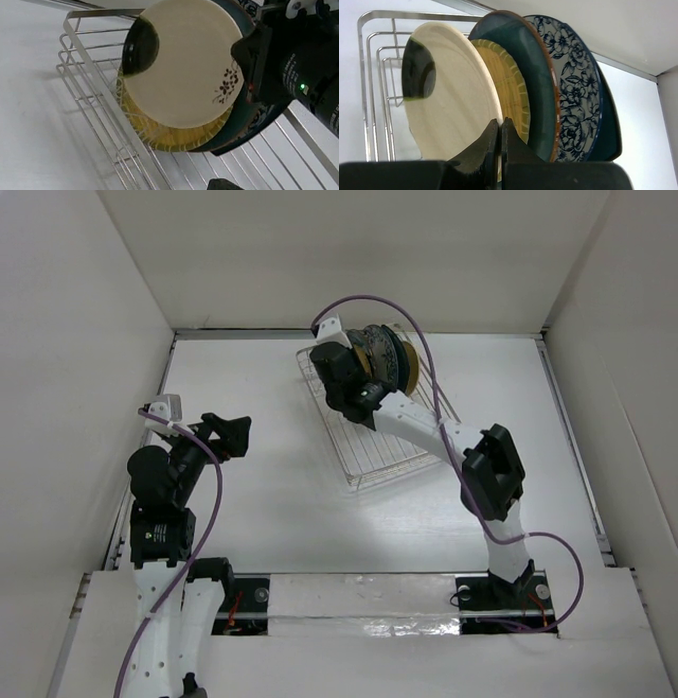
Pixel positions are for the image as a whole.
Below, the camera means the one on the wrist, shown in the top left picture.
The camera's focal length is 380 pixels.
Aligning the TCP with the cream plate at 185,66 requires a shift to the right.
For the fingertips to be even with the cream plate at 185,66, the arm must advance 0.282 metres.
